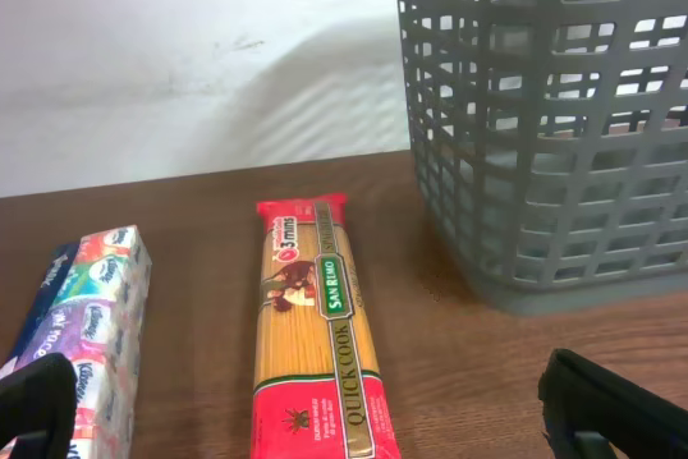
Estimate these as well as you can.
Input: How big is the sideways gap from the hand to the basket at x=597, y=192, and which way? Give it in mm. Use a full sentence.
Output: To line the gripper up with the basket at x=597, y=192, it needs to move 170mm right.
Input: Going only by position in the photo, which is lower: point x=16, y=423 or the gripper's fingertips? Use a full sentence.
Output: In the photo, point x=16, y=423 appears lower than the gripper's fingertips.
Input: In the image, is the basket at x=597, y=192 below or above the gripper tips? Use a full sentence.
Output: In the image, the basket at x=597, y=192 is above the gripper tips.
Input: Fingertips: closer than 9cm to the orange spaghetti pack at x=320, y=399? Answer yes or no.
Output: No.
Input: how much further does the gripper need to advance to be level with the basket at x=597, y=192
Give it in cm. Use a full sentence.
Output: The axial distance from the jaws to the basket at x=597, y=192 is 17.6cm.
